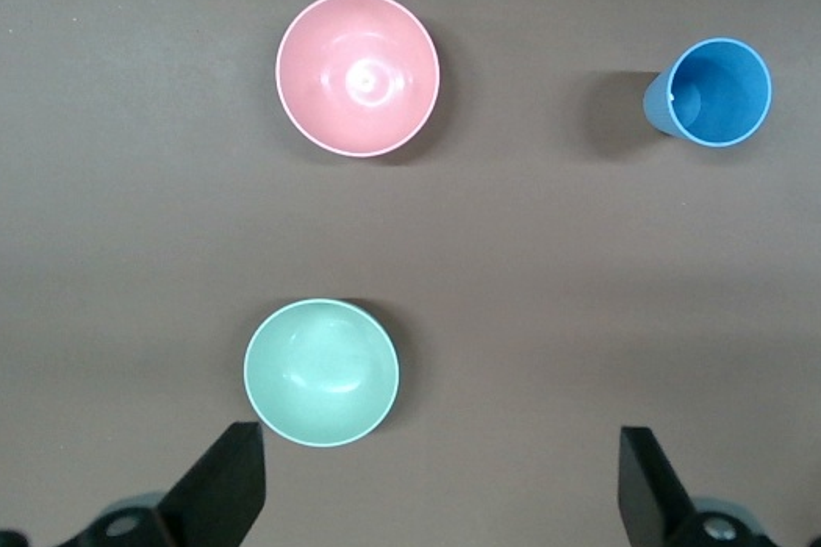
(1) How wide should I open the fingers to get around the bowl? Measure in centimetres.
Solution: 14 centimeters
